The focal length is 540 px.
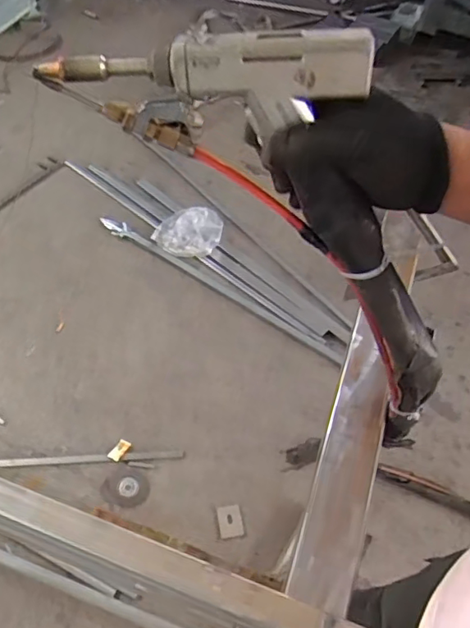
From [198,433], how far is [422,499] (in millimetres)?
651

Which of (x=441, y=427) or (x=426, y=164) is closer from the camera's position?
(x=426, y=164)

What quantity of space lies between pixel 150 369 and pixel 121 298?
317 millimetres

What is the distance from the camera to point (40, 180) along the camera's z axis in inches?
88.91

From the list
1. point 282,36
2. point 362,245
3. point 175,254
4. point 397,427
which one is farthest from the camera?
point 175,254

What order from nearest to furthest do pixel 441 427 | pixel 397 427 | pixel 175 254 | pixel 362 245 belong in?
pixel 362 245 → pixel 397 427 → pixel 441 427 → pixel 175 254

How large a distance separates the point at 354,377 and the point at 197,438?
1.012 m

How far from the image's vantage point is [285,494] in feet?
4.888

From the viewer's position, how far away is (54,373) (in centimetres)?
172.2

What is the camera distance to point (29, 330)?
1766mm

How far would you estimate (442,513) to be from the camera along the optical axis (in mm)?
1500

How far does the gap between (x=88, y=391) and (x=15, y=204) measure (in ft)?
2.974

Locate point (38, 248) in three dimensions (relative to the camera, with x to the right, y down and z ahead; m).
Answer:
(-0.752, -0.250, 2.009)

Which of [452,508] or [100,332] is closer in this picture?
[452,508]

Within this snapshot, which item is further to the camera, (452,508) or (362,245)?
(452,508)

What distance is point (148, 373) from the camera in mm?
1741

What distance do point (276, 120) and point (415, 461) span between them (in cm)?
143.0

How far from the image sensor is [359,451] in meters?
0.600

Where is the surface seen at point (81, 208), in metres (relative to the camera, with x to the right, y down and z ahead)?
(-0.623, -0.429, 2.142)

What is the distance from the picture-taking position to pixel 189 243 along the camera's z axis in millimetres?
2026

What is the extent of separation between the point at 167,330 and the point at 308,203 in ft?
4.672

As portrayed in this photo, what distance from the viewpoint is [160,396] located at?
1.684 m

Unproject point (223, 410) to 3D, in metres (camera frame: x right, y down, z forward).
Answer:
(-0.036, 0.297, 1.658)
